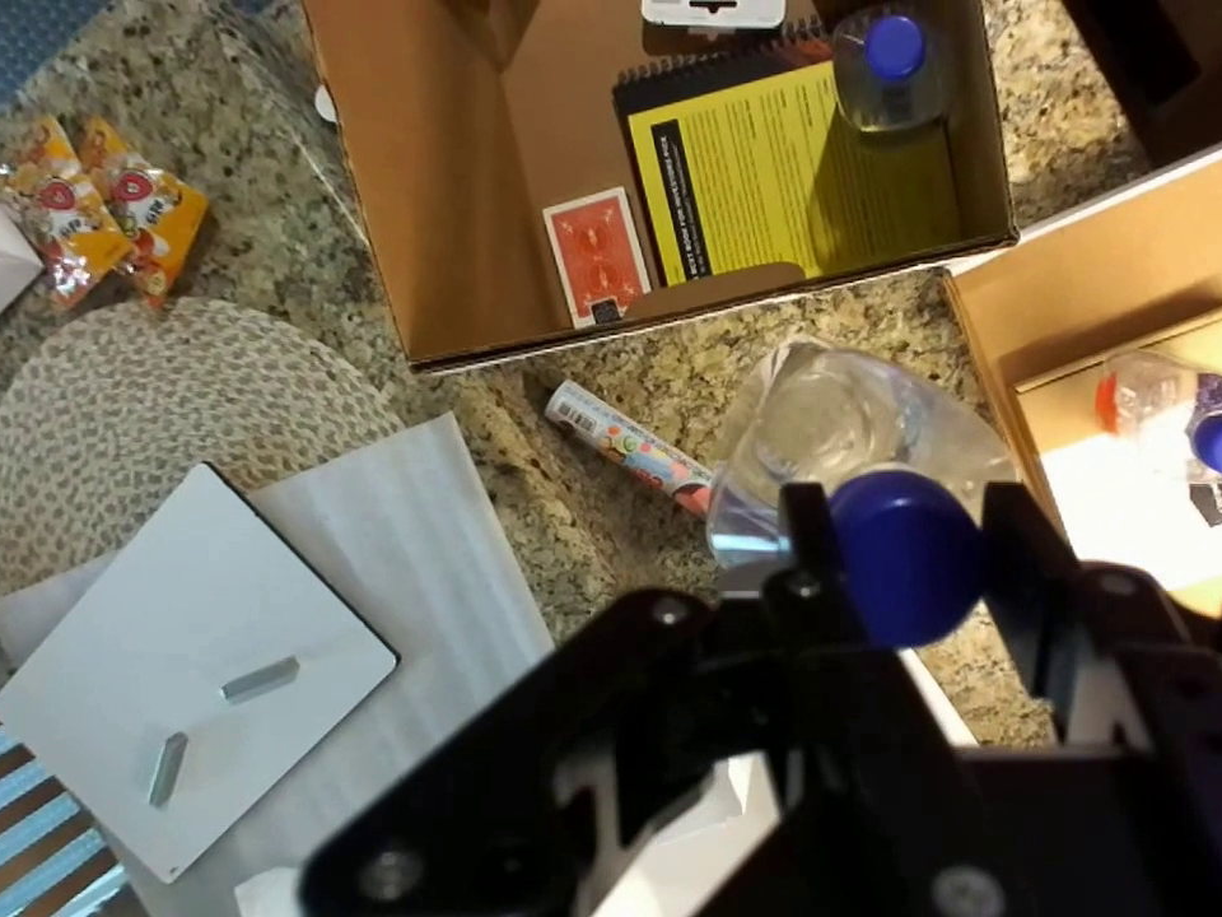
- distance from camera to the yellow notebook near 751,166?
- Around 64.4 cm.
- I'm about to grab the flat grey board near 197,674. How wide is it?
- Around 20.1 cm.
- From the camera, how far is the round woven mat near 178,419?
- Around 66.3 cm.
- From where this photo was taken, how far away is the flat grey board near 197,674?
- Around 69.4 cm.
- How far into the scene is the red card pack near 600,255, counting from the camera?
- Around 69.5 cm.
